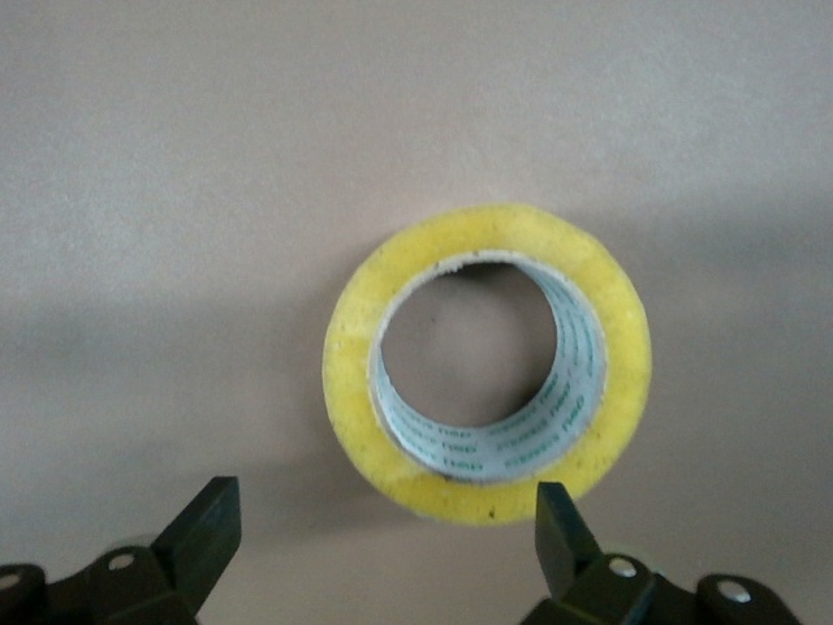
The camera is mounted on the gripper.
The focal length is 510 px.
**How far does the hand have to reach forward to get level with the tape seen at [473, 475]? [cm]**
approx. 1.5 cm

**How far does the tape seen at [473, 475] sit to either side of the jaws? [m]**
0.029 m to the right

